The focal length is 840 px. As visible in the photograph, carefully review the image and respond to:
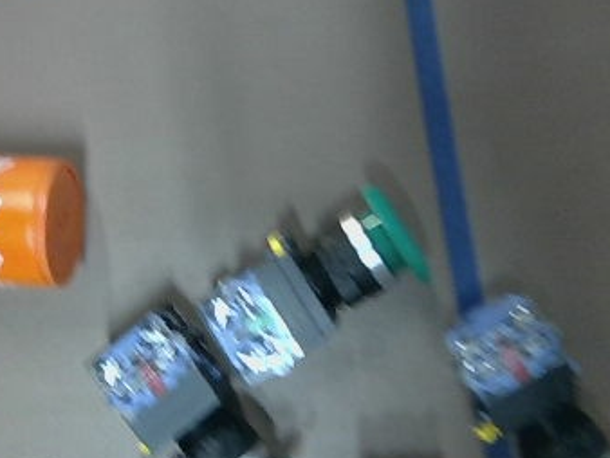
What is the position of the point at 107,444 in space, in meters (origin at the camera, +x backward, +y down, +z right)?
(-0.330, 0.085, -0.078)

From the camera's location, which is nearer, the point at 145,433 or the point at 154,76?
the point at 145,433

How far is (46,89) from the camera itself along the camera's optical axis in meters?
0.321

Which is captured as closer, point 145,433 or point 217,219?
point 145,433

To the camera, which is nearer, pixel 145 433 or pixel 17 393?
pixel 145 433

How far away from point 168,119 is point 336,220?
0.076 m

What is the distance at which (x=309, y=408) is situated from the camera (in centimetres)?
32.7

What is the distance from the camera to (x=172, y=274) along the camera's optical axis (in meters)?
0.325

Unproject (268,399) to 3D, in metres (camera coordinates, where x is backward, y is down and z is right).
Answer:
(-0.327, 0.066, -0.015)

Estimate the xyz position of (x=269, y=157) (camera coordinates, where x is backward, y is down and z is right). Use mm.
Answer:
(-320, -27, -14)

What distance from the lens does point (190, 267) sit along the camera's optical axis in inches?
12.78

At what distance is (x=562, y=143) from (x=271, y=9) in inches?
4.69

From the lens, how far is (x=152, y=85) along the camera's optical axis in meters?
0.320

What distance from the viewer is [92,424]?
330 millimetres

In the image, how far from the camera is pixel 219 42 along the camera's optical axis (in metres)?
0.318

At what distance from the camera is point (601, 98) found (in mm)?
315

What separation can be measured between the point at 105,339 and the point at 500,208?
6.30 inches

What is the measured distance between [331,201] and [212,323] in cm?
6.6

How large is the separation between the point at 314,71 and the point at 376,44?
2.5cm

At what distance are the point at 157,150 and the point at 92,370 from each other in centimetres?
9.1

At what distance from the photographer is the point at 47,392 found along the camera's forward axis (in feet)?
1.080
